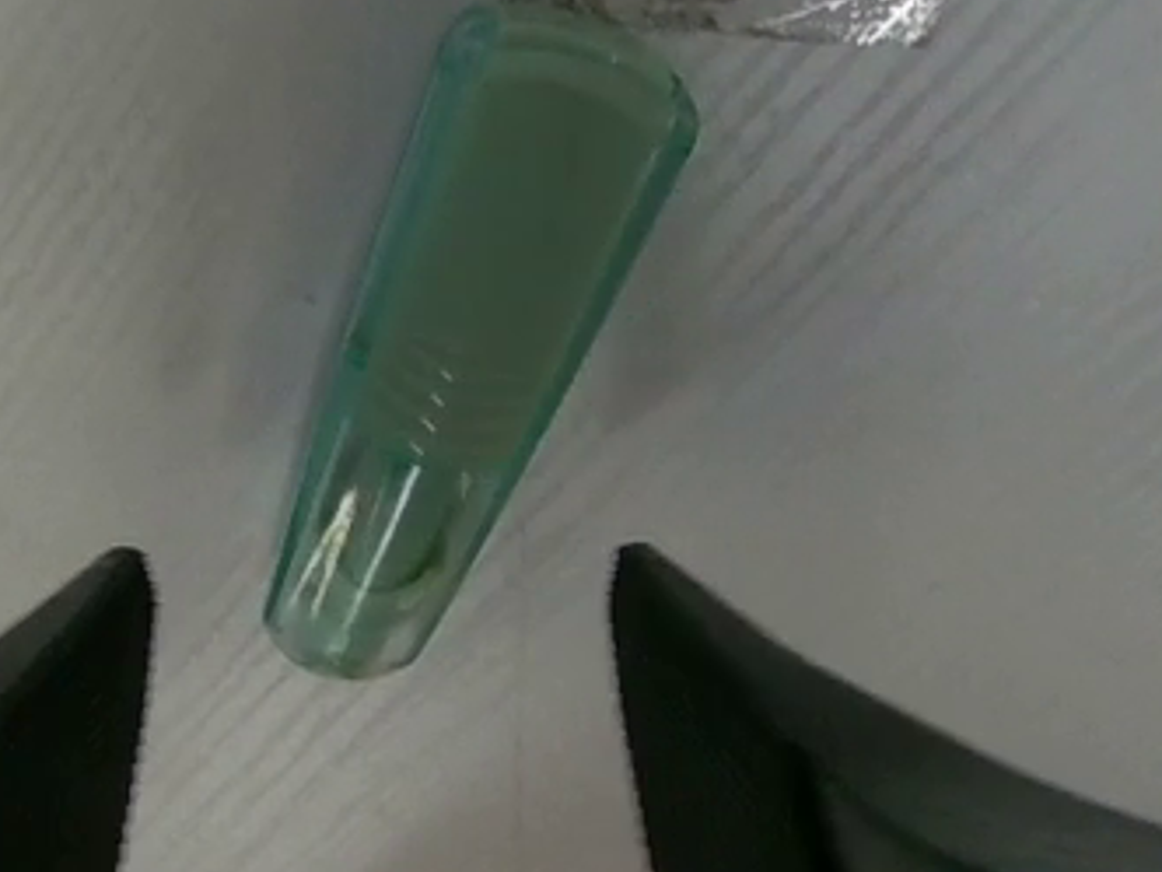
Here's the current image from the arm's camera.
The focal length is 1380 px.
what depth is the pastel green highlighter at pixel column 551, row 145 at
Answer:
13.5 centimeters
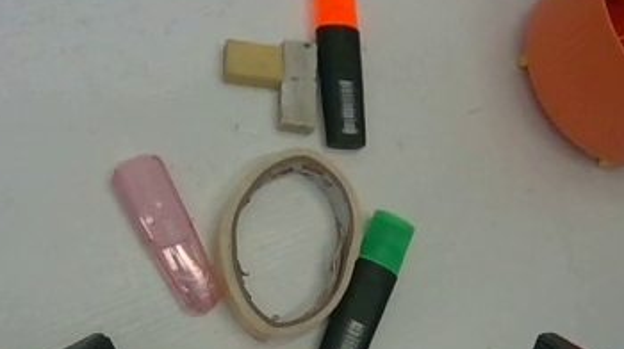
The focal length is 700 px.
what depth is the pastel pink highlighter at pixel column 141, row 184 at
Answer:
35.0 centimeters
